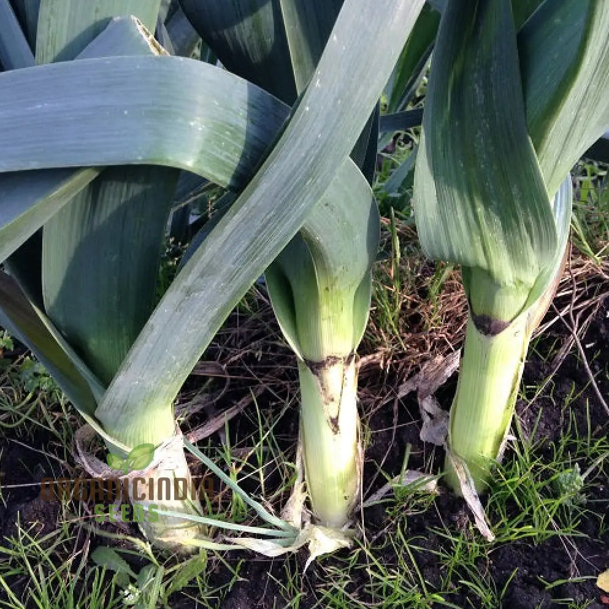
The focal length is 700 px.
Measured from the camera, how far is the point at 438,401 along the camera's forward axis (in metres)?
0.99

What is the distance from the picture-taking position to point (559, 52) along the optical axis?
51 cm

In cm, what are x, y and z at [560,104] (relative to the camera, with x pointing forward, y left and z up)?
(52, -19, 15)

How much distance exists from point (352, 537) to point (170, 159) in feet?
1.98

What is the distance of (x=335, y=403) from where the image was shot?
793 mm

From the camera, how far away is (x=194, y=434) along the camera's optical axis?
0.96 meters

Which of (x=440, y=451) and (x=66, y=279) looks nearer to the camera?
(x=66, y=279)

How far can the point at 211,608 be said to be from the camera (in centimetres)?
85

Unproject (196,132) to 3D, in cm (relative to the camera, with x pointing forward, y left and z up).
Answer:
(46, 7, 11)

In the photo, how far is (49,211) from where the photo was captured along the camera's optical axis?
0.50m

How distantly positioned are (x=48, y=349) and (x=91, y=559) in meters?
0.37

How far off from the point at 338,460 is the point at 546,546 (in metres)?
0.29

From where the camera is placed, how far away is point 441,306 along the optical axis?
3.46 ft

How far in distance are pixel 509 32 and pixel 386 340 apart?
0.57 metres

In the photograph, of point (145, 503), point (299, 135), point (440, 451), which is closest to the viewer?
point (299, 135)

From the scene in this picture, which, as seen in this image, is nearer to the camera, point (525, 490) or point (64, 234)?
point (64, 234)

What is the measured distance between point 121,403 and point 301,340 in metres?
0.21

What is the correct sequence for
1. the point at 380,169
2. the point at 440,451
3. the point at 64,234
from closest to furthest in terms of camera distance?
1. the point at 64,234
2. the point at 440,451
3. the point at 380,169

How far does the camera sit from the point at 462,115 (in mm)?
566

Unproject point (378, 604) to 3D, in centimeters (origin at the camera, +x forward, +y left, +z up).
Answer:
(82, -9, -35)

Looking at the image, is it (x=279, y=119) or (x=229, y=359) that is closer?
(x=279, y=119)

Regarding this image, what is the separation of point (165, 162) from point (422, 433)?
61cm

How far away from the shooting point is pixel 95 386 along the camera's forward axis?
0.65 metres
